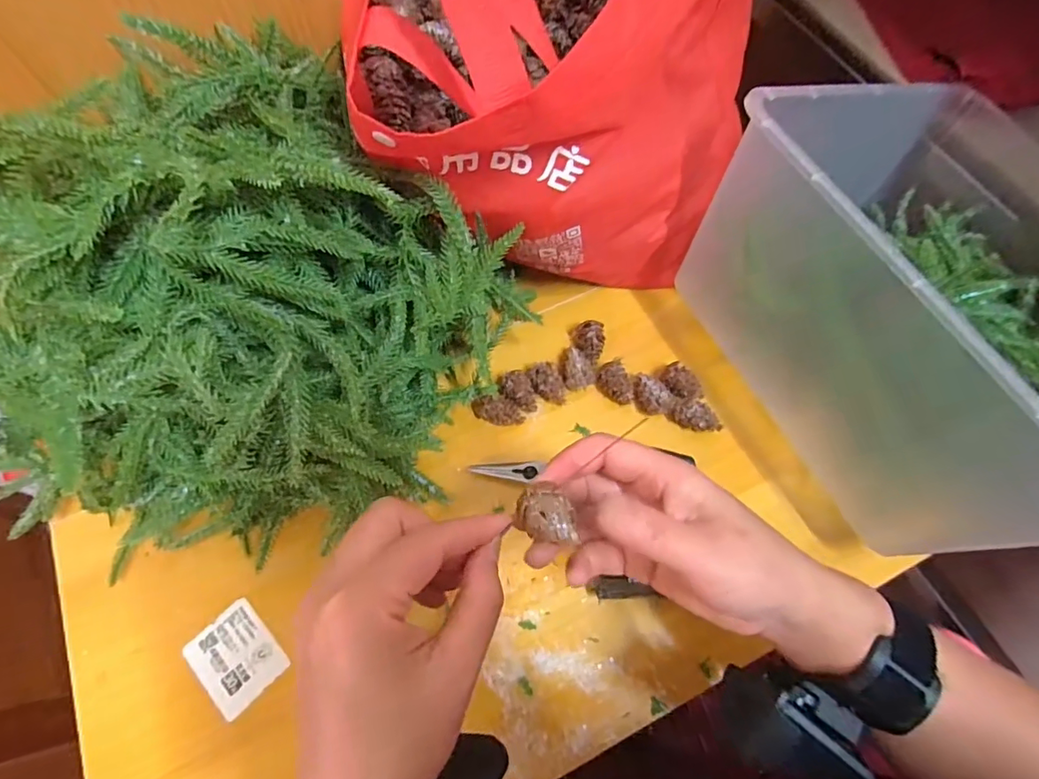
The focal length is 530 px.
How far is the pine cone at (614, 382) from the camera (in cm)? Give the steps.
Edges: (618, 359), (618, 404)
Physical size ≈ 3.5 cm
Apparent size = 404 − 359 = 45 px
Depth = focal length × physical size ÷ apparent size = 530 × 3.5 ÷ 45 = 41.2 cm
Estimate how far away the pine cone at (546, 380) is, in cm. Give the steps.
Edges: (538, 362), (557, 404)
Physical size ≈ 3.6 cm
Apparent size = √((557 − 538)² + (404 − 362)²) = 46 px
Depth = focal length × physical size ÷ apparent size = 530 × 3.6 ÷ 46 = 41.5 cm
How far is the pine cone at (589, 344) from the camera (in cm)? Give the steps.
Edges: (593, 320), (593, 363)
Physical size ≈ 3.5 cm
Apparent size = 363 − 320 = 43 px
Depth = focal length × physical size ÷ apparent size = 530 × 3.5 ÷ 43 = 43.1 cm
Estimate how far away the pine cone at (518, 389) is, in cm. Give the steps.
Edges: (509, 371), (527, 413)
Physical size ≈ 3.5 cm
Apparent size = √((527 − 509)² + (413 − 371)²) = 46 px
Depth = focal length × physical size ÷ apparent size = 530 × 3.5 ÷ 46 = 40.3 cm
